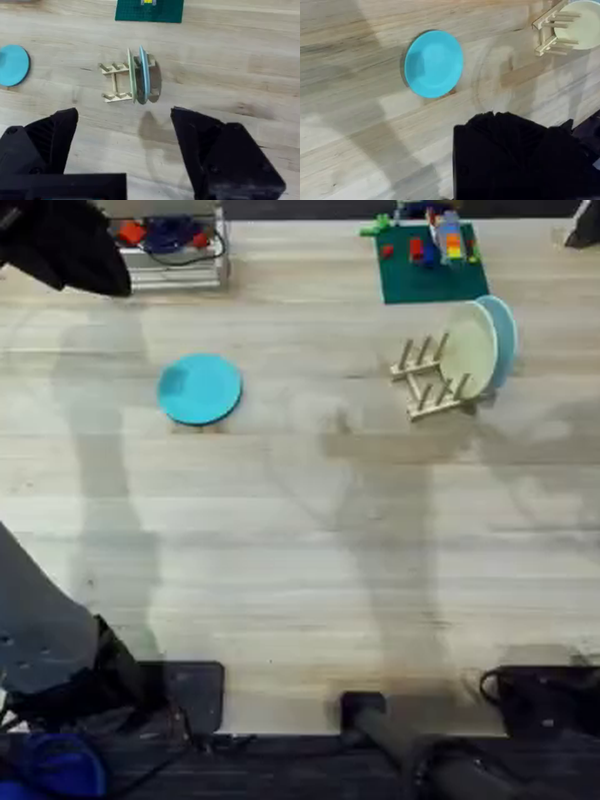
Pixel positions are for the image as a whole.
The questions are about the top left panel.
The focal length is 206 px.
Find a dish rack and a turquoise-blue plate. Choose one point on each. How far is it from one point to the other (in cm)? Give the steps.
Dish rack: at (116, 83), depth ≈ 49.2 cm
Turquoise-blue plate: at (10, 65), depth ≈ 55.8 cm
Offset across the image ≈ 29.4 cm
Depth offset = 55.8 - 49.2 = 6.6 cm
Straight-line distance = √(offset across the image² + depth offset²) = √(29.4² + 6.6²) = 30.1 cm
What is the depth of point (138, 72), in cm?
43.1
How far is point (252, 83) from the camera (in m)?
0.43
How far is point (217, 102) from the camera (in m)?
0.44
